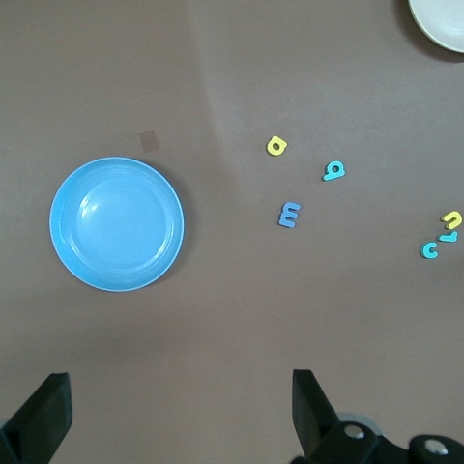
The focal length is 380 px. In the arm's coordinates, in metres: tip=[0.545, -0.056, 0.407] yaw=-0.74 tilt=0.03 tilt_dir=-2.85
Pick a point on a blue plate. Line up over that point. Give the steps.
Blue plate: at (117, 224)
Going straight down, the gripper lands at: (204, 245)
Gap right in the image ≈ -0.131 m
Gap up in the image ≈ 0.036 m
Image right, in the arm's axes = (cos(yaw), sin(yaw)) = (cos(-0.74), sin(-0.74)) = (0.738, -0.674)
Image up, in the arm's axes = (-sin(yaw), cos(yaw)) = (0.674, 0.738)
Move = gap right × image right + gap up × image up = -0.131 × (0.738, -0.674) + 0.036 × (0.674, 0.738) = (-0.072, 0.115) m
New position = tip + move = (0.545, -0.056) + (-0.072, 0.115) = (0.473, 0.059) m
Length of the move = √((-0.072)² + 0.115²) = 0.136 m
Lined up before moving (within 0.02 m)? 0.136 ≥ 0.02, so no
